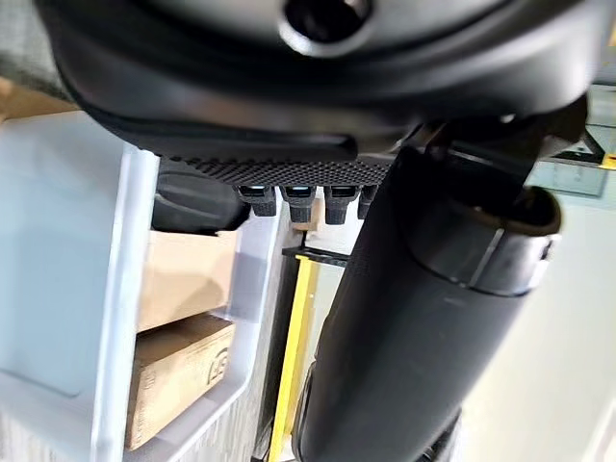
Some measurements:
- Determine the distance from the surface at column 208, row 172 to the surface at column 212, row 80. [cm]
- about 4.2 centimeters
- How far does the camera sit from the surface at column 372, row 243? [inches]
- about 2.7 inches
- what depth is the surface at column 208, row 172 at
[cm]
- about 8.7 centimeters
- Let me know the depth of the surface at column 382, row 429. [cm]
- about 8.5 centimeters
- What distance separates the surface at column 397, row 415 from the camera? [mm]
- about 81 millimeters
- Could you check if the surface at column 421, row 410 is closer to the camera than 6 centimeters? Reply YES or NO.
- NO
